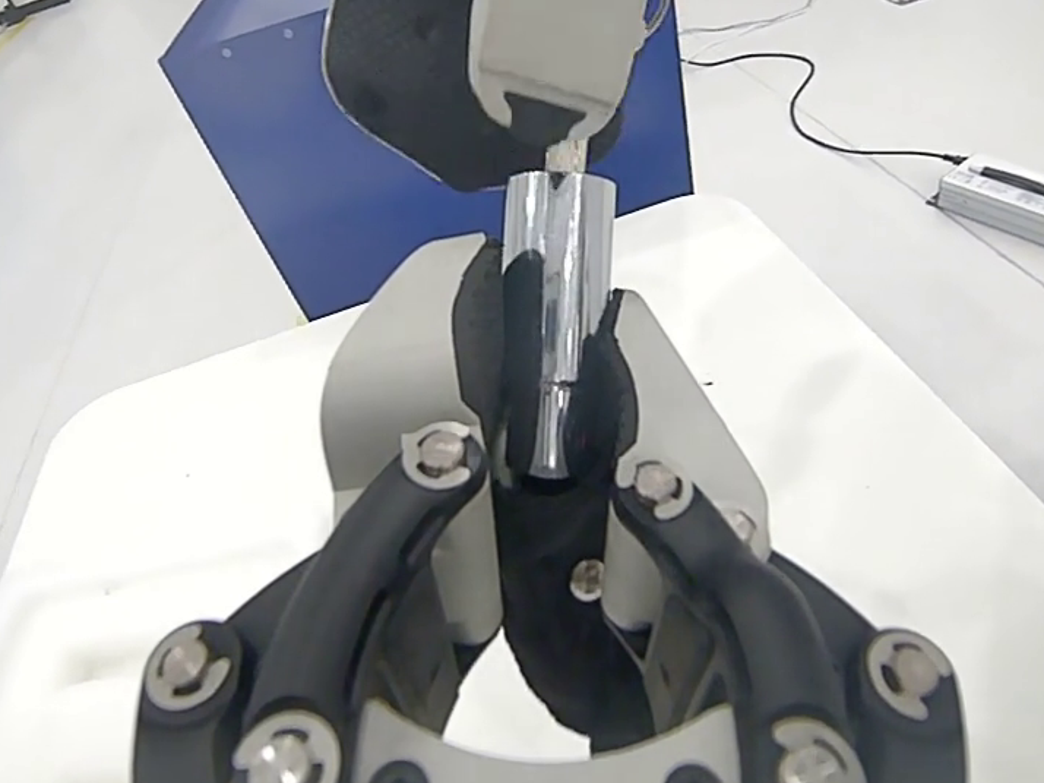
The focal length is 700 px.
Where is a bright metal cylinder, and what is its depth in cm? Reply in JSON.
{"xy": [556, 220], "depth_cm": 11.3}
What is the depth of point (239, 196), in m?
0.606
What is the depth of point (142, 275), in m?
1.954
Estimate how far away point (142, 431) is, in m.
0.537
